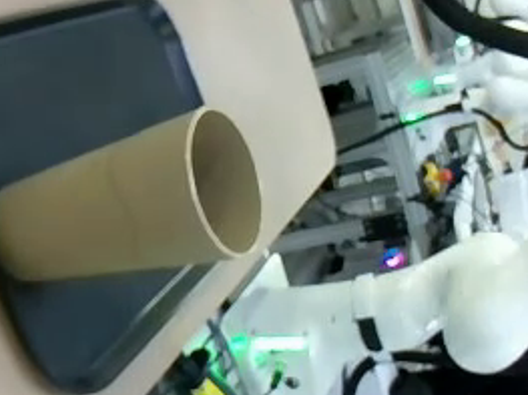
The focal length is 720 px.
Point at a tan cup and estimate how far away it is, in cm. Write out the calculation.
Location: (129, 203)
Opposite edges: (112, 142), (134, 270)
Size in the image = sqrt((134 - 112)^2 + (270 - 142)^2) = 130 px
Actual size ≈ 7.1 cm
Distance from the camera = focal length * actual size / size in the image = 720 * 7.1 / 130 = 39.3 cm
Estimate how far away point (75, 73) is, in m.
0.514
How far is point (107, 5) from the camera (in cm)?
55.7
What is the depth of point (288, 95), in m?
0.932
